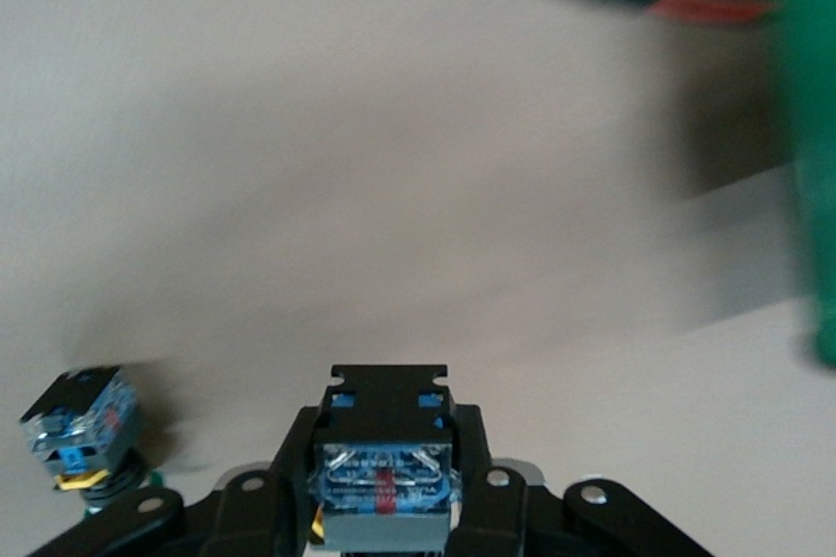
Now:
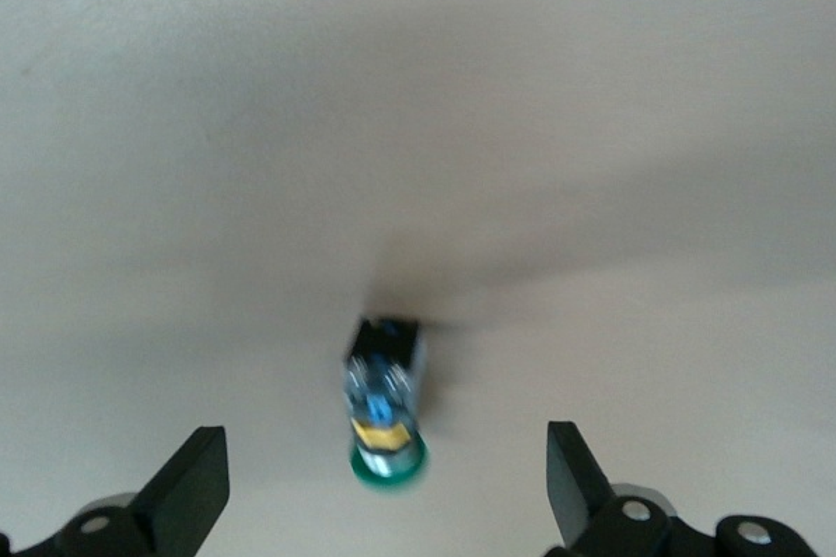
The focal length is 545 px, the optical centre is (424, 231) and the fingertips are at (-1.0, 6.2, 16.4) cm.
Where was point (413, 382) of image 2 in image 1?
[102, 425]
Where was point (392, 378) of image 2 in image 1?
[76, 427]
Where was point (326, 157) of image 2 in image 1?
out of view
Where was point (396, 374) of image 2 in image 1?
[79, 422]
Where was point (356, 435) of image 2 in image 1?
[63, 491]
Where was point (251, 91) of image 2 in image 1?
out of view
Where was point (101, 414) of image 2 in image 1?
out of view
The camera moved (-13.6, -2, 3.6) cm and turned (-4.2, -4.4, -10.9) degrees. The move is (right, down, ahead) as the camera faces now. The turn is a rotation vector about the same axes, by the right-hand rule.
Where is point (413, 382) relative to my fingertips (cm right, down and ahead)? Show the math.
Same point in image 1: (102, 425)
Lens distortion: small
Without the rotation = (102, 425) rotated by (4.2, 4.4, 10.9) degrees = (136, 318)
Parallax in x = 136 - 413 = -277 px
Pixels from centre = 136 - 424 = -288 px
Depth = (focal length * move right - pixels from centre * move ahead) / parallax = (545 * (-13.6) - (-288) * 3.6) / (-277) = (-7412 - (-1036.8)) / (-277) = -6375.2 / (-277) = 23.0 cm
Right of the camera = (x - centre x) * depth / focal length = (413 - 424) * 23.0 / 545 = -0.5 cm
Down from the camera = (y - centre y) * depth / focal length = (382 - 231) * 23.0 / 545 = 6.4 cm
From the fingertips = (right, down, depth) - fingertips = (-0.5, 6.4, 23.0) - (-1.0, 6.2, 16.4) = (0.5, 0.2, 6.6) cm
Is that point where the fingertips would close? no
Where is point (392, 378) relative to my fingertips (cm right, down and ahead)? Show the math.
Same point in image 1: (76, 427)
Lens distortion: small
Without the rotation = (76, 427) rotated by (4.2, 4.4, 10.9) degrees = (113, 315)
Parallax in x = 113 - 392 = -279 px
Pixels from centre = 113 - 424 = -311 px
Depth = (focal length * move right - pixels from centre * move ahead) / parallax = (545 * (-13.6) - (-311) * 3.6) / (-279) = (-7412 - (-1119.6)) / (-279) = -6292.4 / (-279) = 22.6 cm
Right of the camera = (x - centre x) * depth / focal length = (392 - 424) * 22.6 / 545 = -1.3 cm
Down from the camera = (y - centre y) * depth / focal length = (378 - 231) * 22.6 / 545 = 6.1 cm
From the fingertips = (right, down, depth) - fingertips = (-1.3, 6.1, 22.6) - (-1.0, 6.2, 16.4) = (-0.3, -0.1, 6.2) cm
Is that point where the fingertips would close? no
